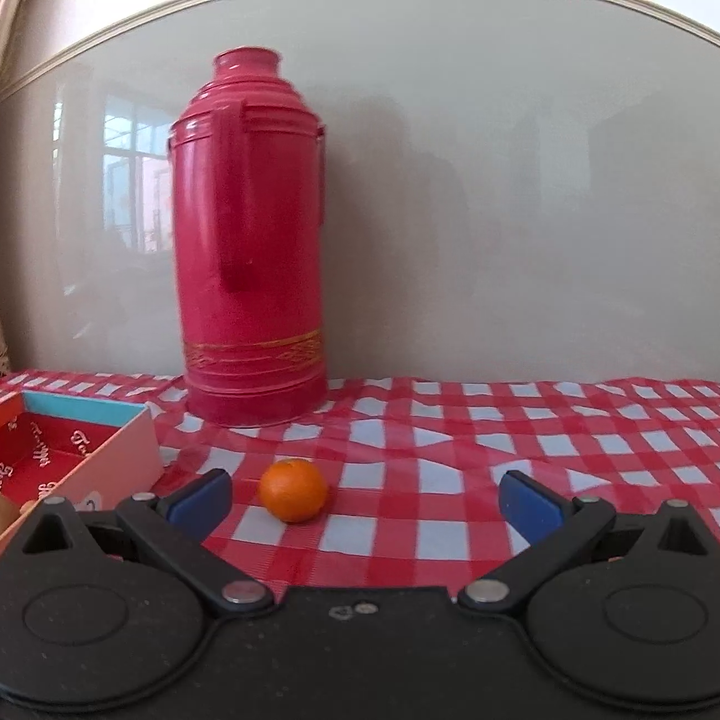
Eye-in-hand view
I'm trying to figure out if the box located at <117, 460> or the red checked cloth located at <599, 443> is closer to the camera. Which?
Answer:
From the camera's viewpoint, the closer of the box located at <117, 460> and the red checked cloth located at <599, 443> is the box.
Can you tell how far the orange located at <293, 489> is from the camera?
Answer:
The orange located at <293, 489> is at a depth of 23.3 cm.
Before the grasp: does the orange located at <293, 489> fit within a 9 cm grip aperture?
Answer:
Yes
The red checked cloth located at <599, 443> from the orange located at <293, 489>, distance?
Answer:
The straight-line distance between the red checked cloth located at <599, 443> and the orange located at <293, 489> is 25.8 cm.
